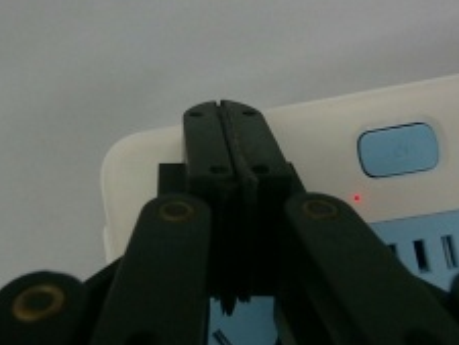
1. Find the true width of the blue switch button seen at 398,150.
0.5 inches
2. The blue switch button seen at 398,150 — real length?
0.7 inches
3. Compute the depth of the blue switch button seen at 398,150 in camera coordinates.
4.2 inches
